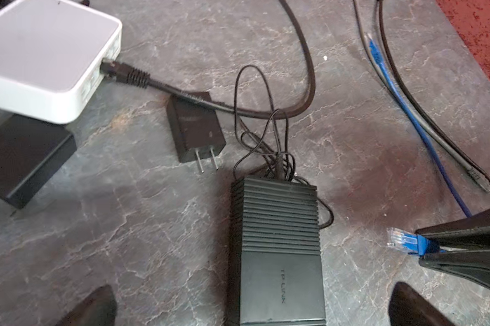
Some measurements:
In standard image pixel coordinates, would the check x(the plug at (x=399, y=239)) < x(the switch at (x=276, y=281)) pass? No
For someone standing across from the camera and looking straight back at it, is the switch at (x=276, y=281) to the left or right of the plug at (x=399, y=239)? Right
